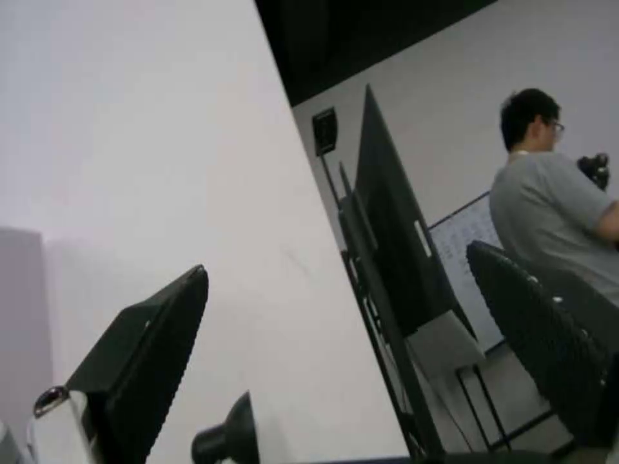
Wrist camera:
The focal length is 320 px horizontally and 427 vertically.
Give me the range from the camera to pixel x=62, y=63.
a: 117 cm
b: 201 cm
Answer: a: 117 cm
depth of pixel x=582, y=270
a: 57 cm
b: 116 cm
Answer: b: 116 cm
I'd like to know the distance between pixel x=283, y=432 and pixel x=445, y=64.
a: 224 cm
b: 367 cm
Answer: b: 367 cm
Q: distance between pixel x=582, y=270 and pixel x=211, y=258?
a: 217 cm
b: 134 cm
Answer: b: 134 cm
